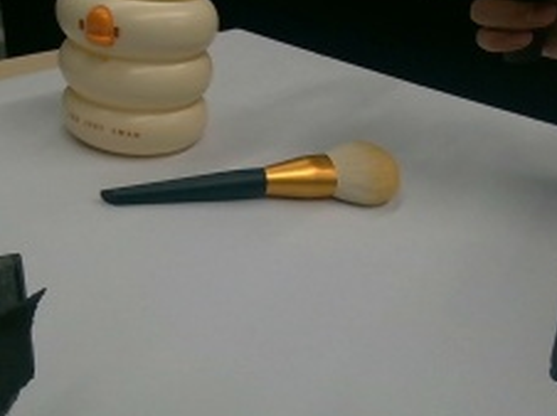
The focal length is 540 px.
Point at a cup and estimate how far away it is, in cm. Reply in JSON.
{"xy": [136, 20], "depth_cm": 31.0}
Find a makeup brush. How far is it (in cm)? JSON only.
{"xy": [351, 176], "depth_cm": 33.8}
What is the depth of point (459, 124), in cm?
51.5
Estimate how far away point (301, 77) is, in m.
0.568
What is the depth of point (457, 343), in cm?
25.3
